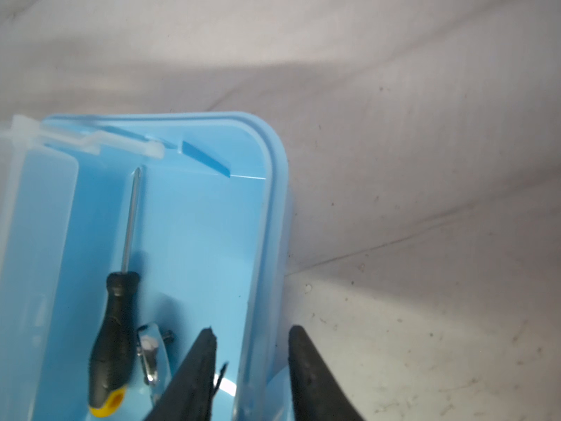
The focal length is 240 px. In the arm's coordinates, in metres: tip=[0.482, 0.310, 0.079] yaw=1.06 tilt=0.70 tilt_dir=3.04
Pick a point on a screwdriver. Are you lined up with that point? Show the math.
Screwdriver: pixel (112, 354)
Going straight down, the gripper lands at: (251, 341)
Offset right in the picture ~ -0.114 m
Offset up in the picture ~ -0.034 m
Picture right, in the arm's axes = (cos(yaw), sin(yaw)) = (cos(1.06), sin(1.06)) = (0.489, 0.872)
Picture up, in the arm's axes = (-sin(yaw), cos(yaw)) = (-0.872, 0.489)
Move = offset right * picture right + offset up * picture up = -0.114 * (0.489, 0.872) + (-0.034) * (-0.872, 0.489) = (-0.026, -0.116) m
Goal = tip + move = (0.482, 0.310) + (-0.026, -0.116) = (0.456, 0.194) m
Distance to move = sqrt((-0.026)**2 + (-0.116)**2) = 0.119 m
Lined up (within 0.02 m)? 0.119 >= 0.02, so no
